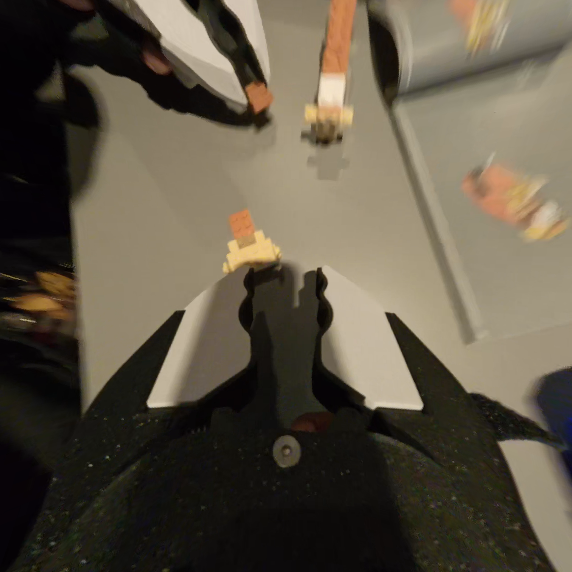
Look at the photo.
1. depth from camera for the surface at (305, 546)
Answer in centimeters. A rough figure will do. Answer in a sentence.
Looking through the camera, the surface at (305, 546) is about 4 cm away.
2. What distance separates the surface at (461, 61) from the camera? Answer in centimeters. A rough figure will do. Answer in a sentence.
Relative to the camera, the surface at (461, 61) sits at a depth of 16 cm.
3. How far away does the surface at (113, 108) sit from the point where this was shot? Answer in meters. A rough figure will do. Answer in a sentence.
Looking through the camera, the surface at (113, 108) is about 0.21 m away.
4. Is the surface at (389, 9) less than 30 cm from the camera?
yes
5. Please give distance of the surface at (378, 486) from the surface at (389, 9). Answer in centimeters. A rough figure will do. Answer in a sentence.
Going straight from the surface at (378, 486) to the surface at (389, 9) covers 27 cm.
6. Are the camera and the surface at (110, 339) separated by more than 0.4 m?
no
